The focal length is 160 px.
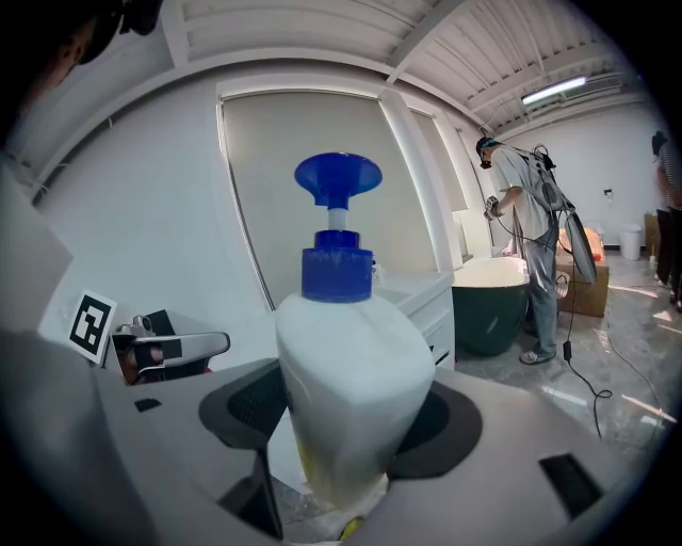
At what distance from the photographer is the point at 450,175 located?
1.723 meters

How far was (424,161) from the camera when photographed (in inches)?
49.52

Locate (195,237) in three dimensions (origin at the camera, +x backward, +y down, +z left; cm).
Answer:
(-63.5, -18.9, 73.0)

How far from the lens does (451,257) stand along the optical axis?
55.39 inches

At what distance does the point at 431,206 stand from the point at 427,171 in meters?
0.344

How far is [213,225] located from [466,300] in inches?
56.91

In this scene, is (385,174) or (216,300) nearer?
(216,300)

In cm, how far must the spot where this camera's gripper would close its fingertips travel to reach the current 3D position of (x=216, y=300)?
85.6

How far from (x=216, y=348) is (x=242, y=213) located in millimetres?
980

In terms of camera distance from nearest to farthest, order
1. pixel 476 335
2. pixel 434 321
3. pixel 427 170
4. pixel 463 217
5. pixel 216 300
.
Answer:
pixel 434 321
pixel 216 300
pixel 476 335
pixel 427 170
pixel 463 217

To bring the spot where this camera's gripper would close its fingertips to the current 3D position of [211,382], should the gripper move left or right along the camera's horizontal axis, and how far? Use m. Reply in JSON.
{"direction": "left", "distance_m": 0.052}

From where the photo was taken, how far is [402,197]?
1.364m

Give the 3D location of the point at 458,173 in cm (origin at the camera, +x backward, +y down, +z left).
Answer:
(-178.6, -146.2, -168.9)

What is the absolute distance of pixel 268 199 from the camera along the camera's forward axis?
3.056ft

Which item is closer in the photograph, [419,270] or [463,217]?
[419,270]

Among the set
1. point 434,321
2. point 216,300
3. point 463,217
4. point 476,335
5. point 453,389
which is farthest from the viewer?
point 463,217

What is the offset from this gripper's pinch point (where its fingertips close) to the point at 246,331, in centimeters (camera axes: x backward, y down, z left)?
(-55.4, 20.6, 42.9)

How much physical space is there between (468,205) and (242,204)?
8.848 feet

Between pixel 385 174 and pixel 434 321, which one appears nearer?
pixel 434 321

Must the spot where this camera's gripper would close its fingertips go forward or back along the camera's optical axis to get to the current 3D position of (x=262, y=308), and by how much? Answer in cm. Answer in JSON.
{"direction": "forward", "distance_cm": 68.1}

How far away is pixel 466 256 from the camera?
2028mm

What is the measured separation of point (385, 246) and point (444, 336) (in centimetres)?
84.2

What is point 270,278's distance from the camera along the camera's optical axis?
3.122ft

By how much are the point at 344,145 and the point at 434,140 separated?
1.517 metres

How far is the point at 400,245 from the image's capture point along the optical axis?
135.6 centimetres

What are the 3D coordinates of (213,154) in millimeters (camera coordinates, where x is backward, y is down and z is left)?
(-625, -669, 706)

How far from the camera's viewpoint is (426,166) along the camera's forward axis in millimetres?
1267
